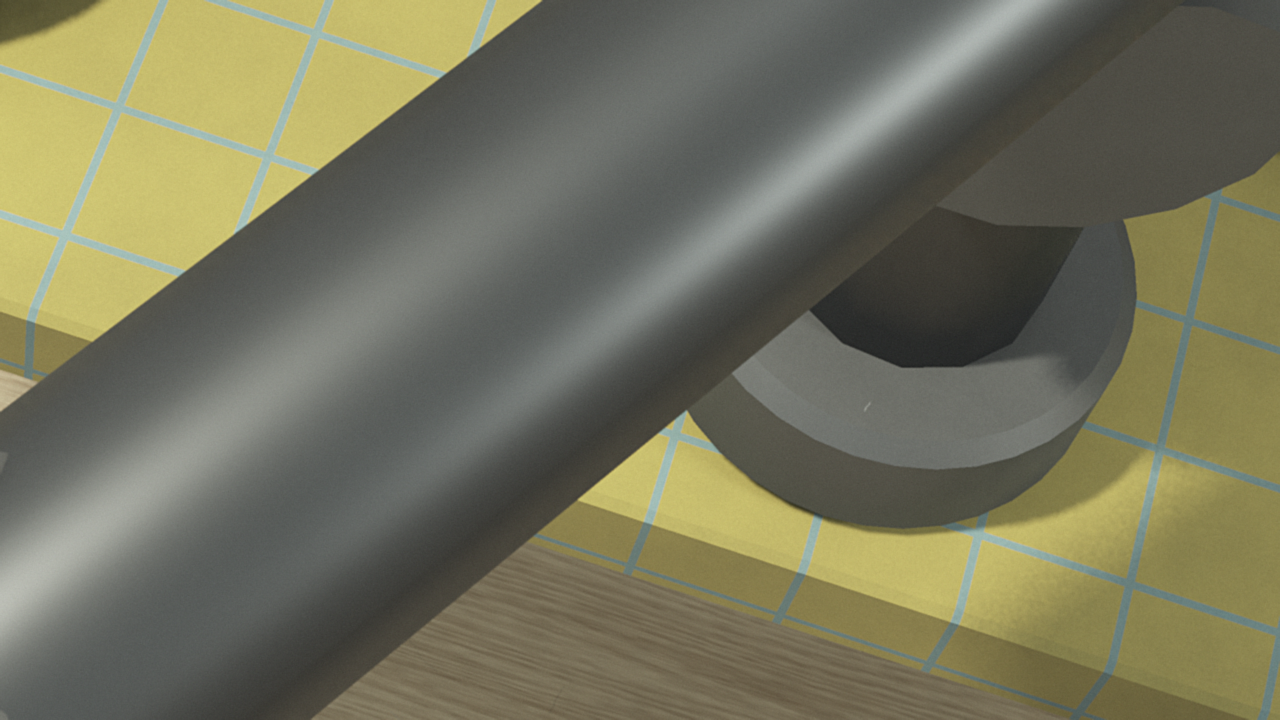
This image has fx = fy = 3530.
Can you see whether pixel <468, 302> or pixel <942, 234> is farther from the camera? pixel <942, 234>
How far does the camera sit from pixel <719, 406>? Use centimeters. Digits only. 68.9
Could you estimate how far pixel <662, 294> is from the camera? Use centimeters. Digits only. 43.8
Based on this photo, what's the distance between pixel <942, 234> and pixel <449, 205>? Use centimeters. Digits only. 21.9
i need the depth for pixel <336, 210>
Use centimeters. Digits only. 43.6
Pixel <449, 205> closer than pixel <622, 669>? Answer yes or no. Yes
